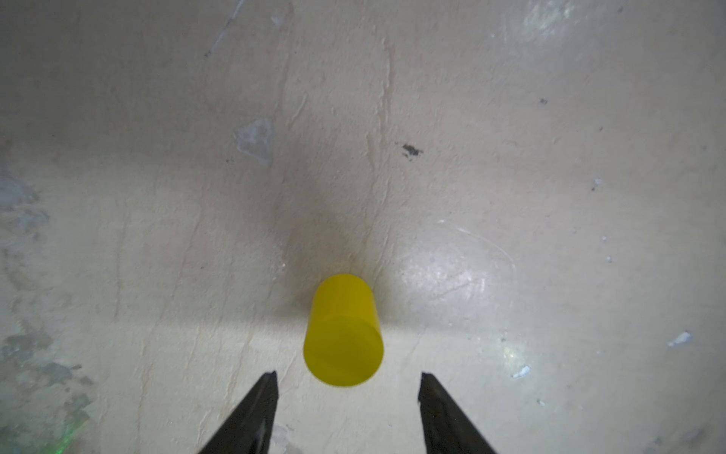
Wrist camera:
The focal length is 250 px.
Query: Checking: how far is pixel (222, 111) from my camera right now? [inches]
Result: I'd estimate 4.0 in.
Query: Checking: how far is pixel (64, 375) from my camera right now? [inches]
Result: I'd estimate 5.2 in.
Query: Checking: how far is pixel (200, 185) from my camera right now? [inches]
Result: I'd estimate 4.3 in.
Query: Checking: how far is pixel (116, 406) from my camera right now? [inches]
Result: I'd estimate 5.3 in.
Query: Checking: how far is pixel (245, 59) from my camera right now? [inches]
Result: I'd estimate 3.8 in.
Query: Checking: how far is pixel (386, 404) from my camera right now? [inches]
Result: I'd estimate 5.4 in.
